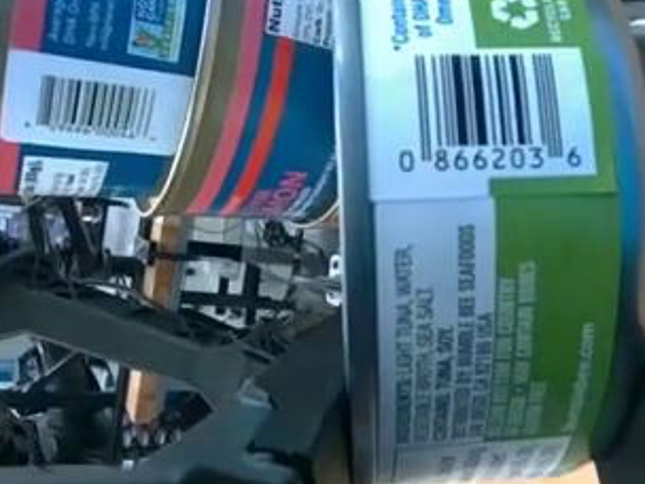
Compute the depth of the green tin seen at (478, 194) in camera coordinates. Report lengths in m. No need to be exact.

Looks like 0.07 m.

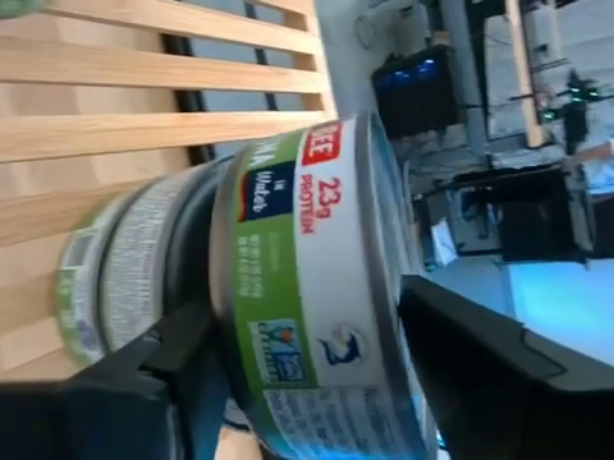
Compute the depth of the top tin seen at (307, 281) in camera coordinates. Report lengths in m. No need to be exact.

Looks like 0.09 m.

